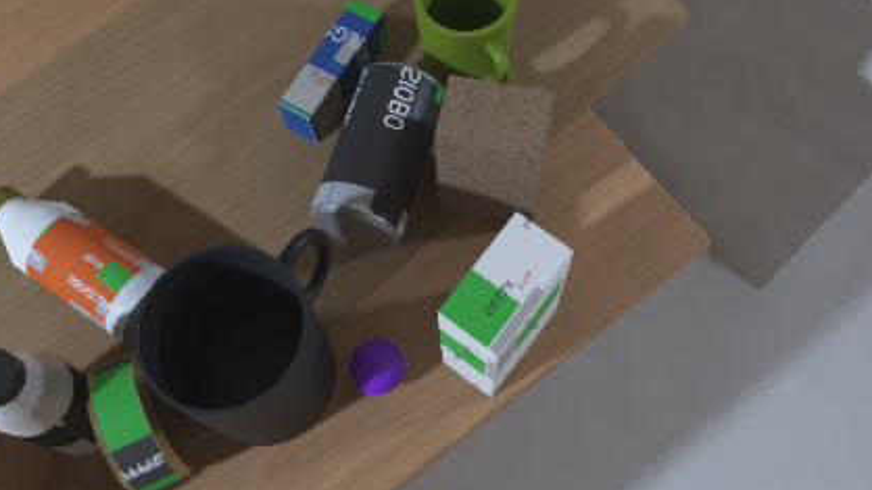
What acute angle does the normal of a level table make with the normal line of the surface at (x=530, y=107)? 0 deg
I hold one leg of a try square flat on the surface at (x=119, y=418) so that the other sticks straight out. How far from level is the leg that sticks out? 84 deg
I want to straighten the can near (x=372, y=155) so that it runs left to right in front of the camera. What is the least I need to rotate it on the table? 73 deg
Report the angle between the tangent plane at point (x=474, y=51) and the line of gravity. 3 deg
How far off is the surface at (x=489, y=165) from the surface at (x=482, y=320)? 116 millimetres
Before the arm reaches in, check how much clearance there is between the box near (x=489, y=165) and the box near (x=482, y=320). 41 millimetres
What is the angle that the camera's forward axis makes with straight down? 20 deg
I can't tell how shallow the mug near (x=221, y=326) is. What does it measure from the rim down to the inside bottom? 126 millimetres
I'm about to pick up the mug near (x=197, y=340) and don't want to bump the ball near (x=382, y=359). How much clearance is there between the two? 11 millimetres
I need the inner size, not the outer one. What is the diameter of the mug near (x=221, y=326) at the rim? 92 millimetres
